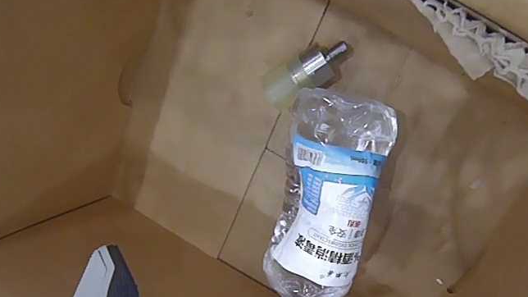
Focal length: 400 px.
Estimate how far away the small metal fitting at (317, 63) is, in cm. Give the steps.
Actual size ≈ 6.6 cm
Opposite edges: (267, 96), (347, 44)
Apparent size = √((347 − 267)² + (96 − 44)²) = 95 px
Depth = focal length × actual size / apparent size = 400 × 6.6 / 95 = 27.8 cm
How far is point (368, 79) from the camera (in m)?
0.270
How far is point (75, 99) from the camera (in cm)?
26.2
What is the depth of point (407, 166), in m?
0.283
